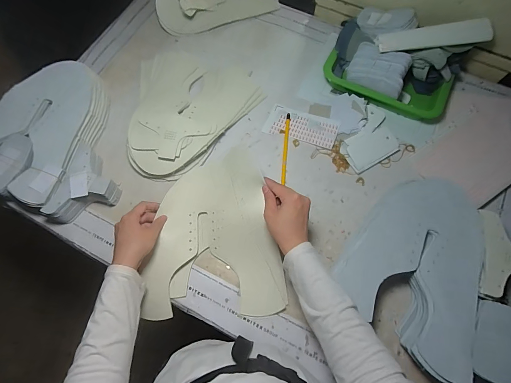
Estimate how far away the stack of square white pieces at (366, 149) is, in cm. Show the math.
Endpoints: (347, 160), (393, 133)
Actual size ≈ 10.5 cm
Size in the image = √((393 - 347)² + (160 - 133)²) = 53 px
Focal length ≈ 280 px
Distance = focal length × actual size / size in the image = 280 × 10.5 / 53 = 55.5 cm
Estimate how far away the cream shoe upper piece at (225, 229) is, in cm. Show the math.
Endpoints: (242, 147), (242, 314)
Actual size ≈ 29.5 cm
Size in the image = 314 - 147 = 167 px
Distance = focal length × actual size / size in the image = 280 × 29.5 / 167 = 49.5 cm
